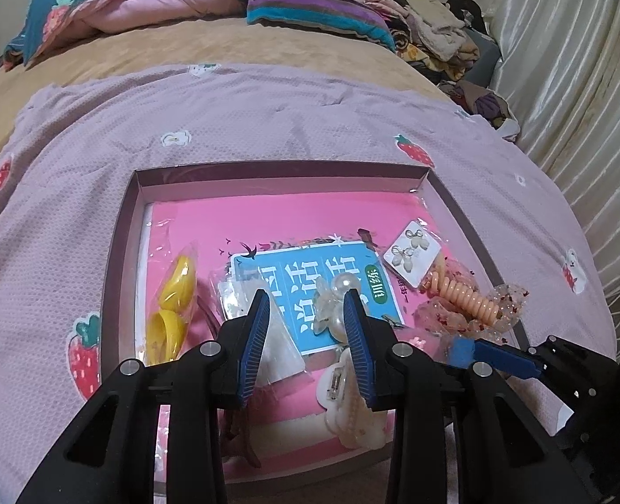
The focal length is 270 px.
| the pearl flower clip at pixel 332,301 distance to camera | 7 in |
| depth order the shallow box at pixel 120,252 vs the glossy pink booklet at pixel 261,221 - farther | the glossy pink booklet |
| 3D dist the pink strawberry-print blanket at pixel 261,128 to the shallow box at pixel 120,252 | 8 in |
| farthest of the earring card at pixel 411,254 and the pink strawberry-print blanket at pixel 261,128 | the pink strawberry-print blanket |
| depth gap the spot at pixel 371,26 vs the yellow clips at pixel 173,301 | 25 in |
